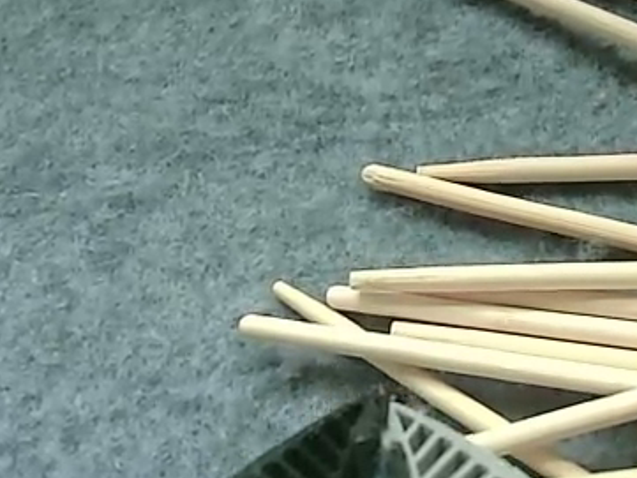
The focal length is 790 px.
the spot at (163, 157) depth value: 21.6 centimeters
the spot at (217, 25) range from camera: 22.8 centimeters
lens-to-spot at (346, 25) distance: 21.4 centimeters
real distance the spot at (163, 157) to the spot at (112, 159): 1.5 centimeters
the spot at (346, 25) distance from the spot at (313, 367): 9.2 centimeters
distance from camera to the spot at (313, 367): 17.9 centimeters
the spot at (632, 323) camera distance: 15.4 centimeters
